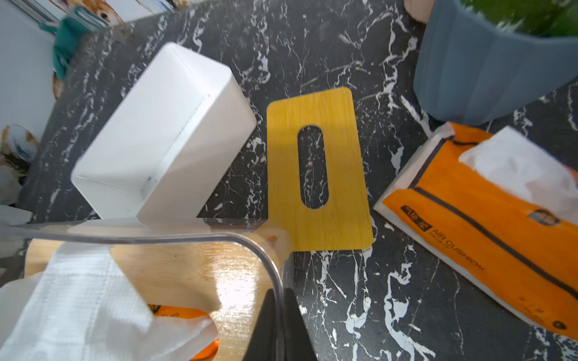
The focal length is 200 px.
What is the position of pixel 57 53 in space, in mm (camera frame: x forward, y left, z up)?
(512, 565, 308)

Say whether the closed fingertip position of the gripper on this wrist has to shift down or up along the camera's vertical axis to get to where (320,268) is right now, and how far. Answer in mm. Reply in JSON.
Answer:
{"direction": "down", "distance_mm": 45}

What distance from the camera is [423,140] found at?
248 millimetres

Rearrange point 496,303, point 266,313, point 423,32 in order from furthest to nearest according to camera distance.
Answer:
point 423,32, point 496,303, point 266,313

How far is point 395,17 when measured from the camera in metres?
0.304

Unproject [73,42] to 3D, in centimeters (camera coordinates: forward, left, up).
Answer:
(52.2, 53.5, 34.1)

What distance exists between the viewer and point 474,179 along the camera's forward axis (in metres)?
0.151

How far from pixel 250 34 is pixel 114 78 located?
32.2cm

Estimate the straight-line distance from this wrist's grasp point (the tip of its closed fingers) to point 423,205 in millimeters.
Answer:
143

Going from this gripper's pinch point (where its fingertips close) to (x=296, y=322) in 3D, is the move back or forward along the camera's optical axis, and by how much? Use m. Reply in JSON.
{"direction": "back", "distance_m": 0.023}

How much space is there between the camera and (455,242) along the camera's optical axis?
165mm

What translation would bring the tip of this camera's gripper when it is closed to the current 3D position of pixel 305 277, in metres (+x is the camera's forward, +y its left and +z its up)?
(0.148, -0.029, -0.056)

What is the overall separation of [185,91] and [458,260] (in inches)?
15.70

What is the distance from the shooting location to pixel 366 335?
0.213m

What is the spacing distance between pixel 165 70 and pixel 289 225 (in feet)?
0.887

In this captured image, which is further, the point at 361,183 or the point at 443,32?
the point at 361,183

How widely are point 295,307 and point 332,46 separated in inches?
14.03

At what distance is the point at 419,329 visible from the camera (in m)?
0.203

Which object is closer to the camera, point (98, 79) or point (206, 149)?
point (206, 149)

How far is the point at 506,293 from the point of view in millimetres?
155

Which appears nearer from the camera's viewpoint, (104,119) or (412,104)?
(412,104)

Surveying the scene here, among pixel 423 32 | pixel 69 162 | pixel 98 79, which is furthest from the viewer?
pixel 98 79

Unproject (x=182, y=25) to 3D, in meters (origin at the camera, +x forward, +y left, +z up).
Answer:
(0.437, 0.212, 0.319)

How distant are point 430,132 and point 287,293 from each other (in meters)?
0.265

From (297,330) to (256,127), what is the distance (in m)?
0.283

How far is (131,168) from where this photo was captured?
1.023 feet

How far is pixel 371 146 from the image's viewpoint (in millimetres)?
265
